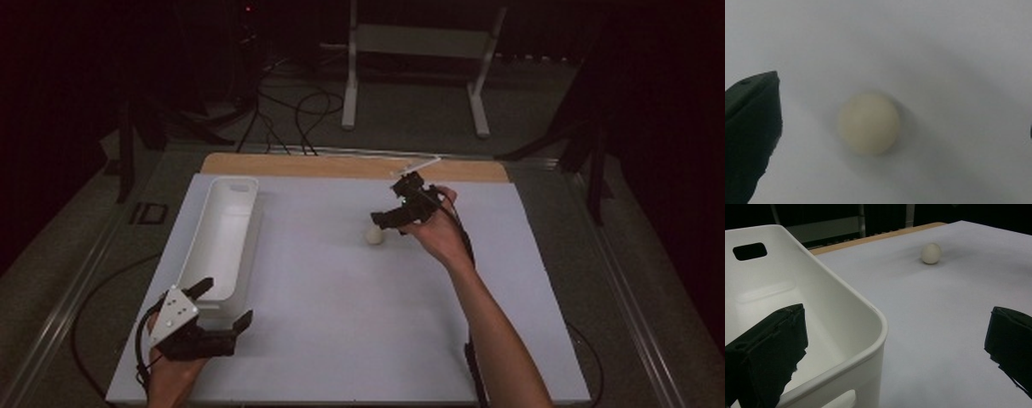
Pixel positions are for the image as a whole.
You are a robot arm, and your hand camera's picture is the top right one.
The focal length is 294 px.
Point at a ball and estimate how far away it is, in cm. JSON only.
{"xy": [869, 124], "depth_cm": 17.7}
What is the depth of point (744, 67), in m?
0.23
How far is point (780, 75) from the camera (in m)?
0.23
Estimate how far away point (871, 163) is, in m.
0.20
